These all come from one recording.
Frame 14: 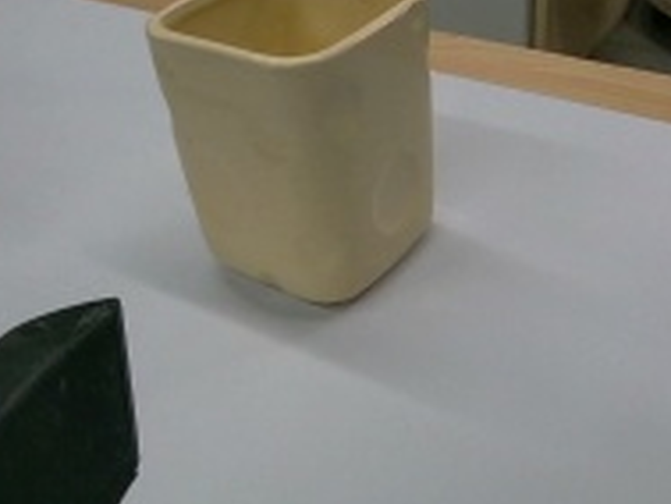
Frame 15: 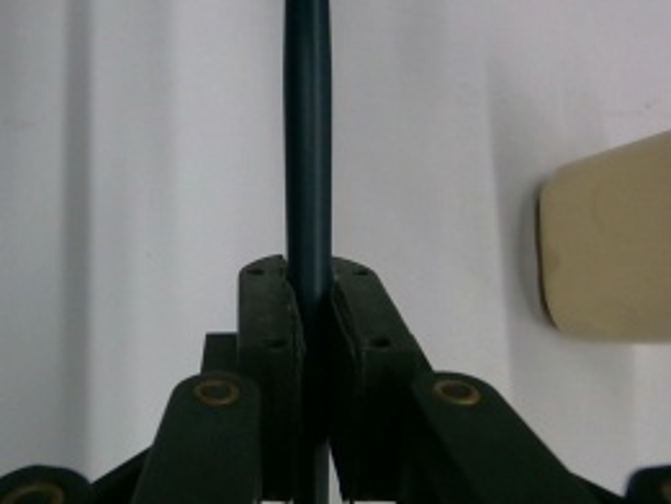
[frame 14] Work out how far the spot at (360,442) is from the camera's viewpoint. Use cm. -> ~25.8 centimetres
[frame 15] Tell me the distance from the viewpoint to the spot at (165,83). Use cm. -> ~18.3 centimetres
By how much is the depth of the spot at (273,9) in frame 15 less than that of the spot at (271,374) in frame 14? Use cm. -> 7.5 centimetres
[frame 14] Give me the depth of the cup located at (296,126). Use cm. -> ~25.5 centimetres
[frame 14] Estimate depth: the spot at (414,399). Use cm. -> ~27.0 centimetres
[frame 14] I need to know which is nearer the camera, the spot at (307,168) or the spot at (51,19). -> the spot at (307,168)
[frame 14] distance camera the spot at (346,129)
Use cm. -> ~26.2 centimetres
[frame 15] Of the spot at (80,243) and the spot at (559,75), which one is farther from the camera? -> the spot at (559,75)
